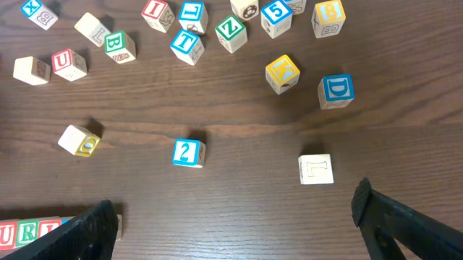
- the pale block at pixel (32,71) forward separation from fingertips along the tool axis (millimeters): 266
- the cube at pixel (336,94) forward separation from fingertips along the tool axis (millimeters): 179
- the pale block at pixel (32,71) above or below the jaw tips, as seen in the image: above
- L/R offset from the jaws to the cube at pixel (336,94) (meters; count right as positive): 0.117
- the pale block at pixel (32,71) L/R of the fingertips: left
